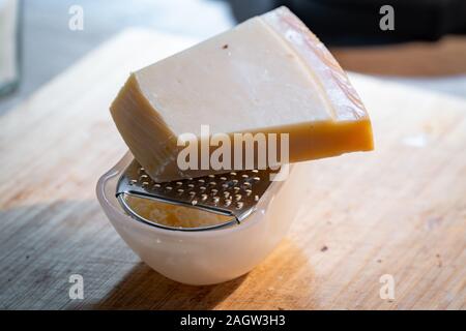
From the white ceramic bowl at pixel 206,244 to the block of cheese at pixel 243,96 it is eight centimetres.
The distance between the lens and the block of cheese at pixel 243,96 is fifty-nine centimetres.
Going straight from the metal grater at pixel 197,192 to pixel 202,76 covers six centimetres.
